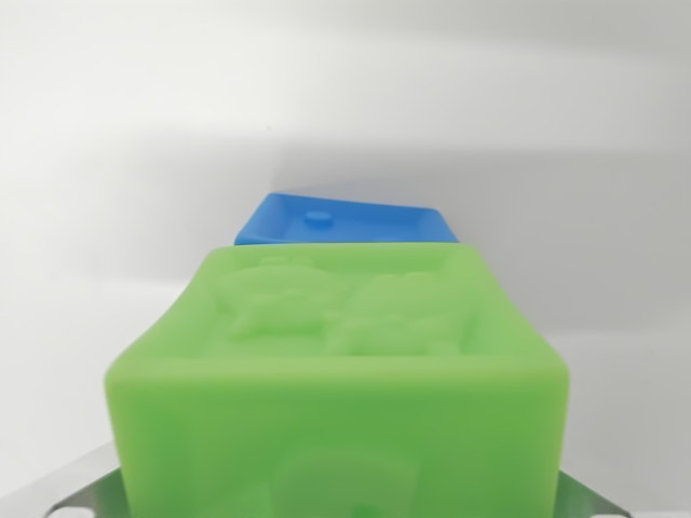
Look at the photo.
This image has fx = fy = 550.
> What's the length of the vector from pixel (x=286, y=128) to pixel (x=177, y=212)?
A. 96 millimeters
B. 44 millimeters
B
> what depth is pixel (x=177, y=212) at
A. 173 millimeters
B. 92 millimeters
C. 324 millimeters
A
> What distance separates pixel (x=286, y=128) from the camera?
A. 346 millimeters
B. 165 millimeters
B
> Is pixel (x=86, y=332) more remote from the camera than pixel (x=325, y=77)?
A. Yes
B. No
A
